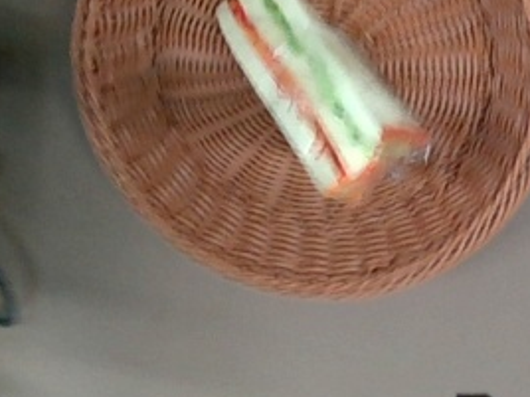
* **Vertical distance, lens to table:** 0.488 meters.
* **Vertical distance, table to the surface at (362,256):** 0.039 meters.
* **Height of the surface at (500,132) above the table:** 0.034 meters.
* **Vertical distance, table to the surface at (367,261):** 0.043 meters.
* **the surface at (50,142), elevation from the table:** 0.000 meters.
